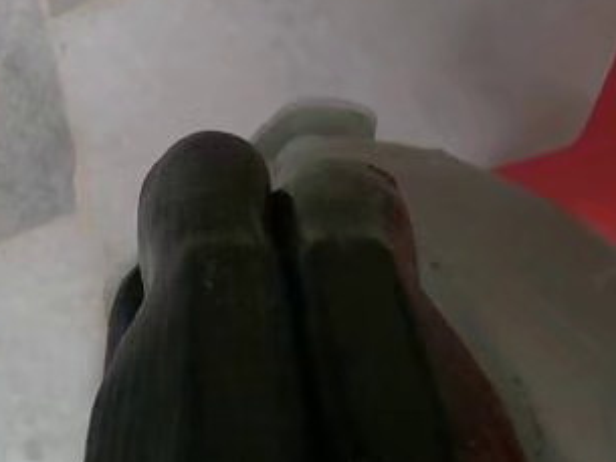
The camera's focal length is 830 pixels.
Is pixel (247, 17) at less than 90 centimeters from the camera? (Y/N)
Y
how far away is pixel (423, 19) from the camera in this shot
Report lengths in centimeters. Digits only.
58.4
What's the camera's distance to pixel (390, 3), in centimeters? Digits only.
57.8
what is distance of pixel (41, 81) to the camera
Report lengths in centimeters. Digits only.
52.3
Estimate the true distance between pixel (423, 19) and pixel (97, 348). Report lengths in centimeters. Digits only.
31.7
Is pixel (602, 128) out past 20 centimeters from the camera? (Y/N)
Y
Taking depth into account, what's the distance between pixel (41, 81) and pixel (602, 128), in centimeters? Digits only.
34.5
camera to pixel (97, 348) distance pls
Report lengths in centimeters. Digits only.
52.7
